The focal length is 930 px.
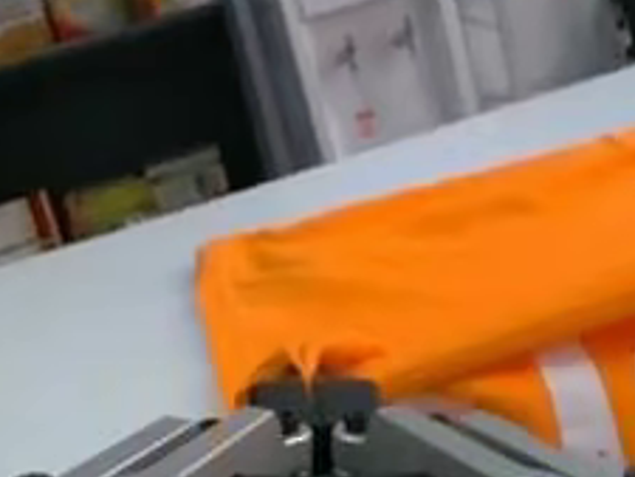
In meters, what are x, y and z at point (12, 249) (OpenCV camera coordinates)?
(-0.590, 0.021, 1.767)

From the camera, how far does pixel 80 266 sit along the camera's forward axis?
0.57 metres

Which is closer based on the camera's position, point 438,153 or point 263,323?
point 263,323

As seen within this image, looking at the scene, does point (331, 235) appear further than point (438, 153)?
No

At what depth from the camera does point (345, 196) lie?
1.852 ft

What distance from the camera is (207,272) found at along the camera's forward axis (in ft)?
1.55

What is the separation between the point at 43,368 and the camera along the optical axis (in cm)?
44.8

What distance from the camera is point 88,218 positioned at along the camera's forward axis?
180.4 centimetres

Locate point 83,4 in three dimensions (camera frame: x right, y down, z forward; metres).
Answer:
(-0.441, -0.439, 1.692)

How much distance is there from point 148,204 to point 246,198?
48.08 inches

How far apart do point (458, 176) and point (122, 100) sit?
1.40m

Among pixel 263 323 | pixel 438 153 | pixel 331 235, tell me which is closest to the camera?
pixel 263 323

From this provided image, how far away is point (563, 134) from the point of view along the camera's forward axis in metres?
0.56

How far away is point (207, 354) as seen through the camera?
414mm

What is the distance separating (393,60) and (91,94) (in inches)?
24.32

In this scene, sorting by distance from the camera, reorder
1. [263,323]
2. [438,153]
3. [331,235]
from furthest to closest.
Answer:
[438,153] → [331,235] → [263,323]

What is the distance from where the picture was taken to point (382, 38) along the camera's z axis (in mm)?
1567

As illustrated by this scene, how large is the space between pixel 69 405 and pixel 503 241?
0.684 ft

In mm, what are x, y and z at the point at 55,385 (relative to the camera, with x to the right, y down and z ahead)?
(-122, 67, 428)

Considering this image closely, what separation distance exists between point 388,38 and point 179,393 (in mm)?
1263

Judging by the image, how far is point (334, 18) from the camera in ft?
5.00

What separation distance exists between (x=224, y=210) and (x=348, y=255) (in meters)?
0.16
